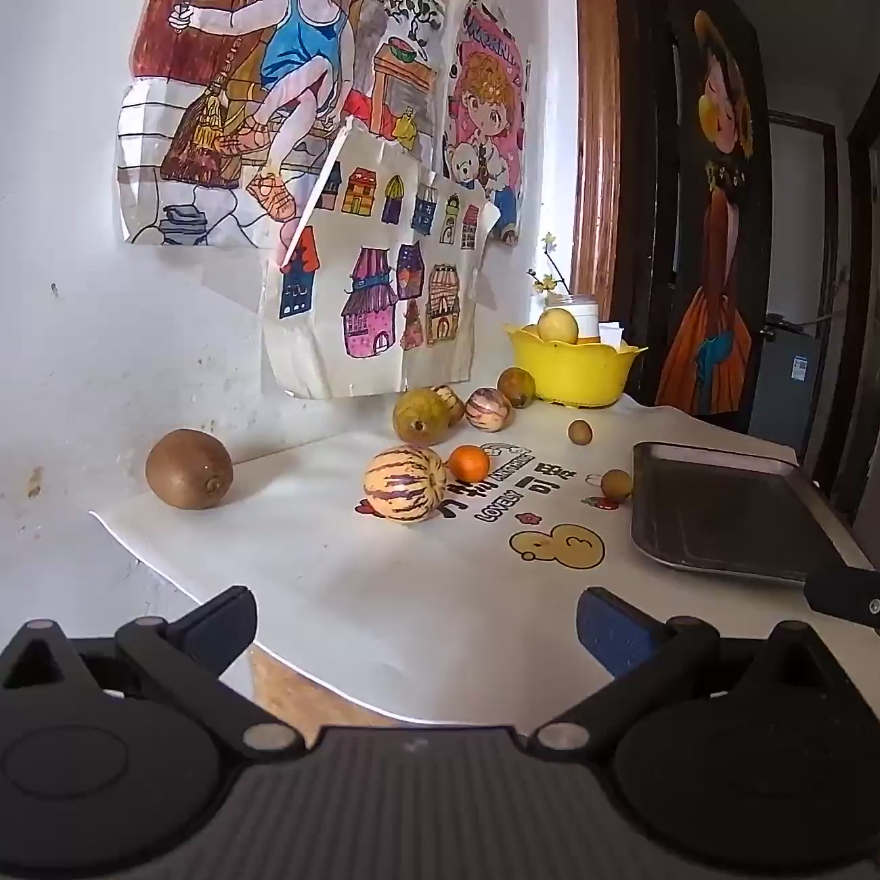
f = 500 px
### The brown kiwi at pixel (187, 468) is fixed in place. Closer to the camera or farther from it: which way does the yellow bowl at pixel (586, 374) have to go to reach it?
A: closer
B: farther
A

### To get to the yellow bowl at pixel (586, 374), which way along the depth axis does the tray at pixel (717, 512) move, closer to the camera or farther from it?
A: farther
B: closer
A

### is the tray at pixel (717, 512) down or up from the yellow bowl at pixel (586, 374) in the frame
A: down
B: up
A

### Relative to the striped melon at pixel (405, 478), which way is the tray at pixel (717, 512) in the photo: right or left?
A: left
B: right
B

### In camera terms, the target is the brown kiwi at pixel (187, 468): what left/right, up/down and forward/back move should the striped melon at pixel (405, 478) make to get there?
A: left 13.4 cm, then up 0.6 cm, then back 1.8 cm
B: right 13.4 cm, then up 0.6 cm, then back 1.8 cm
A

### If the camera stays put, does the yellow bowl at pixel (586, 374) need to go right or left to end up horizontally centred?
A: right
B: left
B

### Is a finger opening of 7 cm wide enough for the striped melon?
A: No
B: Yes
B

